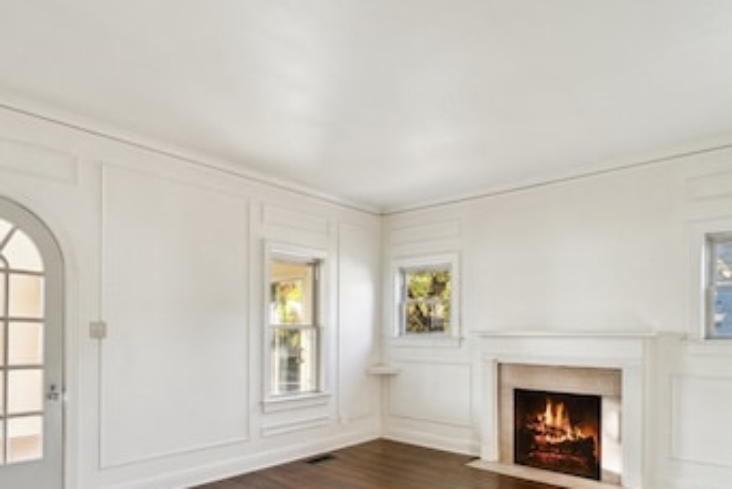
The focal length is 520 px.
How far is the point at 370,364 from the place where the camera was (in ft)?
20.1

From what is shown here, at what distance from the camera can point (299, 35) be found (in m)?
2.80

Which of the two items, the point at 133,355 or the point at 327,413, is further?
the point at 327,413

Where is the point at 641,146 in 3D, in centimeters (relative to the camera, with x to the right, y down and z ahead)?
(218, -73, 467)

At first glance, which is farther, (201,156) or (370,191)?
(370,191)

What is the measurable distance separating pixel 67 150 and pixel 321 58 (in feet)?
6.46

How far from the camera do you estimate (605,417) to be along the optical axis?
465cm

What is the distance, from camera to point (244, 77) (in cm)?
319

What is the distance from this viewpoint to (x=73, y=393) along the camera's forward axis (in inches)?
130

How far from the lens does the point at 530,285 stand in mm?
5333

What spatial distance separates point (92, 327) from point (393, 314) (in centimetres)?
363

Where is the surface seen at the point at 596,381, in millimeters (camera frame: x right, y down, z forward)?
(2008, 1256, 4710)

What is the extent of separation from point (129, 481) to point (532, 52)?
3.90m

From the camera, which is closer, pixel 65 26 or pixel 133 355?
pixel 65 26

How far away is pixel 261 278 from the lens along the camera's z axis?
193 inches

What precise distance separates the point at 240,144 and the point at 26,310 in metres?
2.03

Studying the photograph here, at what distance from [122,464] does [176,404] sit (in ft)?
2.07

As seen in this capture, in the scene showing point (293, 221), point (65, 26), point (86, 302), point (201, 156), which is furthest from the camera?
point (293, 221)

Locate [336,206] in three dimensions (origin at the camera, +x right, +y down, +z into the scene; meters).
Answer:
(-0.38, -0.38, 5.89)

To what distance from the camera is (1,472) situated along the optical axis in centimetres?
287

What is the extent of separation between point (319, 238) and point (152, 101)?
2.50 m

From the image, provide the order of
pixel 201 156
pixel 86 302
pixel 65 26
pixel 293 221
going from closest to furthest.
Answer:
1. pixel 65 26
2. pixel 86 302
3. pixel 201 156
4. pixel 293 221

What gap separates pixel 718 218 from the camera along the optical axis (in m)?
4.45
